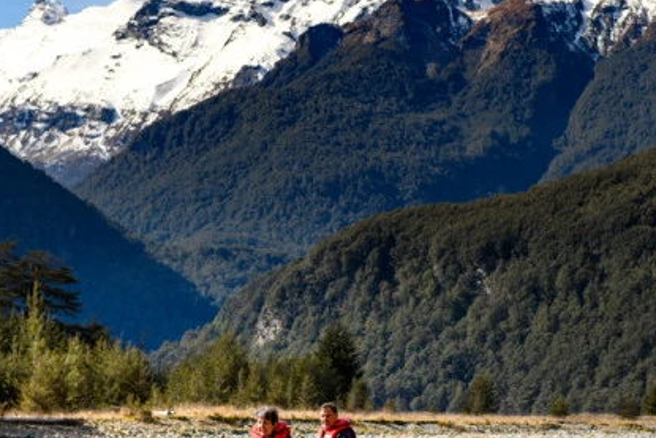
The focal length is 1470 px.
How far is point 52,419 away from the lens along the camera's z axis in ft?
241

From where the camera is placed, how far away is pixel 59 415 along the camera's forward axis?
260ft

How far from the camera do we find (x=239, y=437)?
7133 centimetres

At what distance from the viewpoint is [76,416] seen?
7783 centimetres
